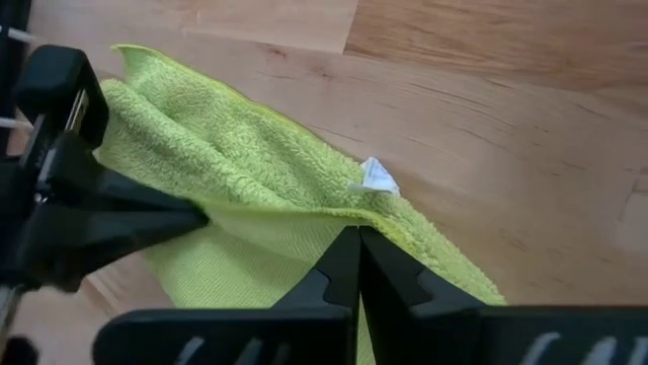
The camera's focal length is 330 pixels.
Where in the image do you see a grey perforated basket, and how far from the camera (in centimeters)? I can't spot any grey perforated basket.
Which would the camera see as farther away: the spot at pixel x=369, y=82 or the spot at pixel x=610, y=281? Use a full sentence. Of the spot at pixel x=369, y=82 and the spot at pixel x=610, y=281, the more distant from the viewpoint is the spot at pixel x=369, y=82.
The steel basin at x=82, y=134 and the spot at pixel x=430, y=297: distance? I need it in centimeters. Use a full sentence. I can't find the steel basin in this picture.
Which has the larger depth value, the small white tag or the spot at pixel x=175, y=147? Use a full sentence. Of the two, the small white tag and the spot at pixel x=175, y=147, the farther is the spot at pixel x=175, y=147.
